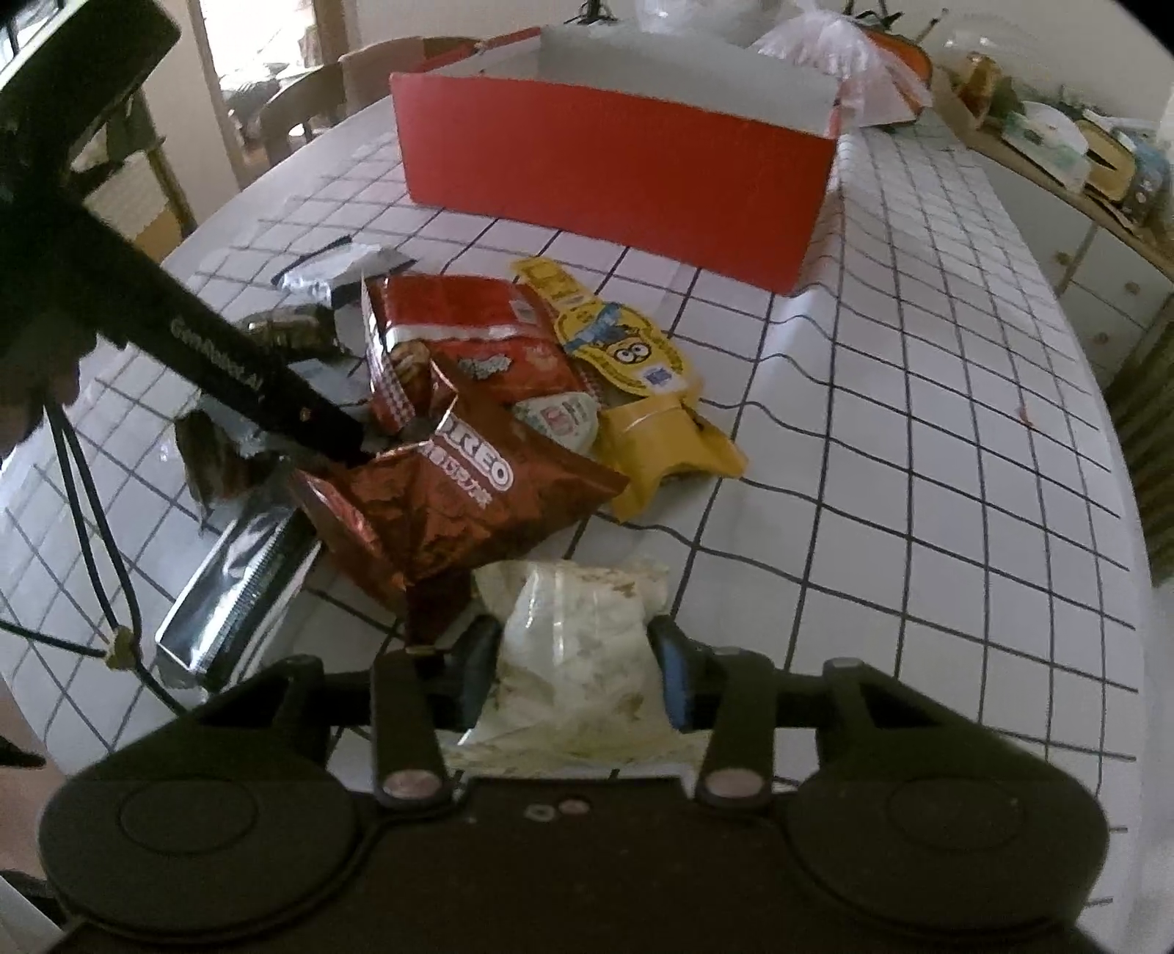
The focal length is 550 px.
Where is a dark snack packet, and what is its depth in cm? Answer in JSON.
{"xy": [478, 492], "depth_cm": 16.5}
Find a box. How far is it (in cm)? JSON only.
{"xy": [695, 150], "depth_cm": 23.9}
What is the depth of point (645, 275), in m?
0.302
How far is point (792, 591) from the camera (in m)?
0.199
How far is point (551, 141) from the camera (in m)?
0.268
